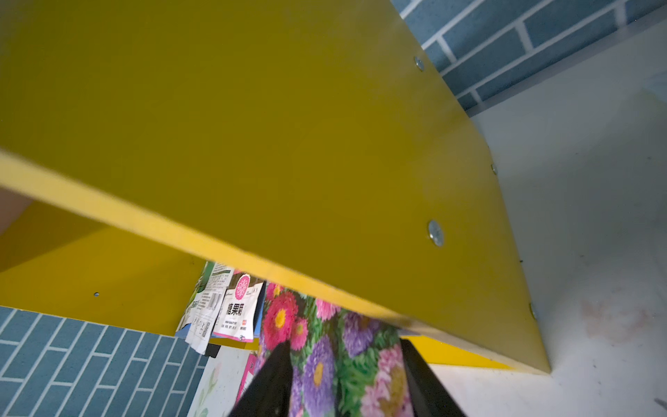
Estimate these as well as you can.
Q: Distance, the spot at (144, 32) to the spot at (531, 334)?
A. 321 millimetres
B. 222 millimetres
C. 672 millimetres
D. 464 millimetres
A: B
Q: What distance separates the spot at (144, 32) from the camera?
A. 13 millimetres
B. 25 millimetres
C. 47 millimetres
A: C
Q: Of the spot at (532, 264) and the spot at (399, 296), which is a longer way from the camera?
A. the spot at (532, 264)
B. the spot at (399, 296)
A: A
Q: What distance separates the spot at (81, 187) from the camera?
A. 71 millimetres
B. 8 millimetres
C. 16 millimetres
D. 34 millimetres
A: D
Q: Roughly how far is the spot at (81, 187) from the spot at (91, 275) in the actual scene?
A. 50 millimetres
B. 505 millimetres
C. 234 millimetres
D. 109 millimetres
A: B
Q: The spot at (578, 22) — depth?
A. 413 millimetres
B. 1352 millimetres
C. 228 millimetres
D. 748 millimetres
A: C
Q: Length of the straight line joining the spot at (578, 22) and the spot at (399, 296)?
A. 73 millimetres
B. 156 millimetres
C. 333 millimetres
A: C
